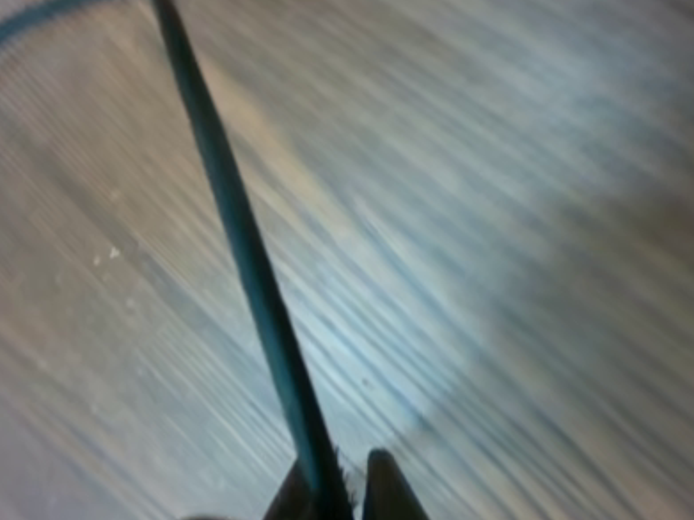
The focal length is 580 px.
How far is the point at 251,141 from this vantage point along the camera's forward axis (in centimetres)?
16.8

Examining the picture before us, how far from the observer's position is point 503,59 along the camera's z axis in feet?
0.42

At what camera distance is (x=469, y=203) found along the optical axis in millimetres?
143

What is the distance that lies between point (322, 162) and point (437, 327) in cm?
5.5

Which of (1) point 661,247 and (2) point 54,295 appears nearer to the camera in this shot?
(1) point 661,247

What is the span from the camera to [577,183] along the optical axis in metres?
0.13

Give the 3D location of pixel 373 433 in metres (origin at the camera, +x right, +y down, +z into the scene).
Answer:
(0.008, 0.054, 0.180)

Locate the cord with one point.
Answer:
(233, 215)

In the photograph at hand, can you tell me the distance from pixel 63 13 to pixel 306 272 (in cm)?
11.5

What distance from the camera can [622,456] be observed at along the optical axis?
144 mm

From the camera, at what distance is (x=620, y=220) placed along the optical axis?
12.7 centimetres

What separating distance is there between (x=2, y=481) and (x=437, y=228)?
29.5 cm

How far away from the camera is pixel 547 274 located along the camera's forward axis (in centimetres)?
13.9

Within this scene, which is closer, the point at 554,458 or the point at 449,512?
the point at 554,458

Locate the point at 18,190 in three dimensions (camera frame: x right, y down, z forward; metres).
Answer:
(-0.127, -0.027, 0.225)

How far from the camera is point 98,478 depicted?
0.26m

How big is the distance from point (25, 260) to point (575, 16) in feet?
0.72

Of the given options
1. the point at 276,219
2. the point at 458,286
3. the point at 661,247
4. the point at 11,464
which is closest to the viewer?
the point at 661,247
